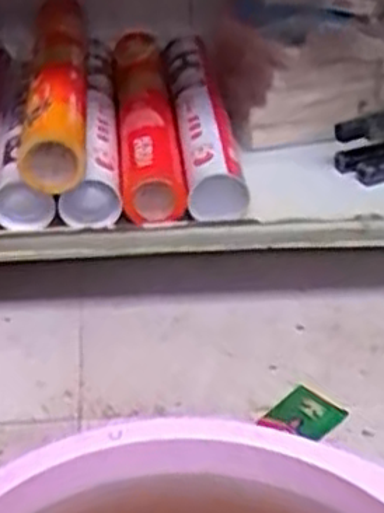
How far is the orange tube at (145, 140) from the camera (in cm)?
101.2
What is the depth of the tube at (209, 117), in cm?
100.6
